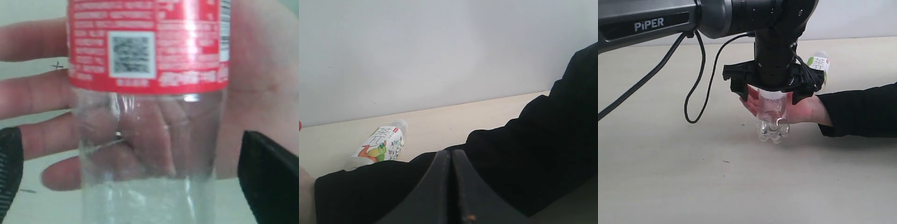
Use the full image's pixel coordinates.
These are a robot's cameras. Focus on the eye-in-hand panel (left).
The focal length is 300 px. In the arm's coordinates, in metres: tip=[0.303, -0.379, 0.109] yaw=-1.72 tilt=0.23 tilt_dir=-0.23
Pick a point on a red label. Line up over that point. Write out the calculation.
Red label: pixel (145, 17)
Spot straight below the gripper: (135, 151)
Error right in the image ≈ 0.001 m
Error up in the image ≈ 0.051 m
Image right, in the arm's axes = (cos(yaw), sin(yaw)) = (cos(-1.72), sin(-1.72)) = (-0.149, -0.989)
Image up, in the arm's axes = (-sin(yaw), cos(yaw)) = (0.989, -0.149)
Move = error right × image right + error up × image up = 0.001 × (-0.149, -0.989) + 0.051 × (0.989, -0.149) = (0.050, -0.009) m
Target = tip + move = (0.303, -0.379) + (0.050, -0.009) = (0.353, -0.388) m
Distance to move = √(0.050² + (-0.009)²) = 0.051 m
Lined up before moving (within 0.02 m)? 0.051 ≥ 0.02, so no
